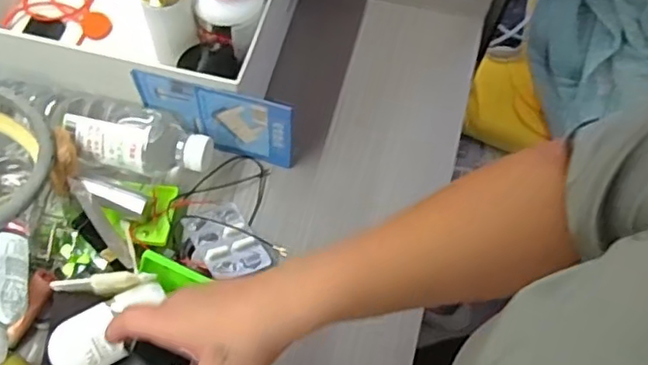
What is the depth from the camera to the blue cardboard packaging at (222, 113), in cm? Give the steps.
Opposite edges: (141, 101), (293, 138)
Real span parallel to the image plane: about 13.9 cm
Span in pixels = sqrt((293 - 141)^2 + (138 - 101)^2) = 156 px
Focal length: about 620 px
Depth = focal length * real span / span in pixels = 620 * 13.9 / 156 = 55.2 cm
